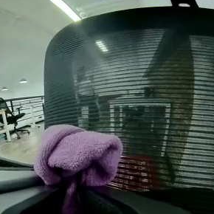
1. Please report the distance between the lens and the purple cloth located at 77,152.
79 millimetres
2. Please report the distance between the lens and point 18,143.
1803 millimetres
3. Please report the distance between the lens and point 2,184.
46 millimetres
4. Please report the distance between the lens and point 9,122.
2084 millimetres
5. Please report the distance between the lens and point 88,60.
152 millimetres
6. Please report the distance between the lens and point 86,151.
81 millimetres
